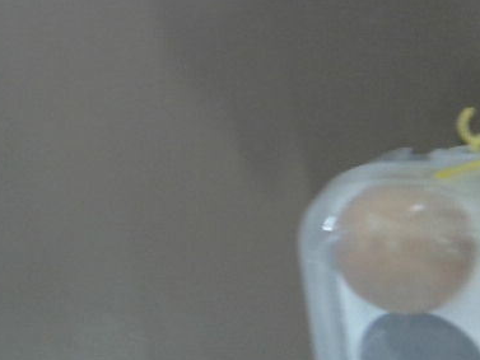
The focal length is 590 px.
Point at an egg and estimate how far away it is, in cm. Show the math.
Pixel: (404, 246)
Edge pixels: (395, 312), (413, 186)
Span in the image = sqrt((413 - 395)**2 + (312 - 186)**2) = 127 px
True span ~ 3.9 cm
Depth = focal length * true span / span in the image = 590 * 3.9 / 127 = 18.1 cm
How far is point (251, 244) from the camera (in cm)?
27.0
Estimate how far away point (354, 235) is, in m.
0.179
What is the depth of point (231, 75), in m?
0.262
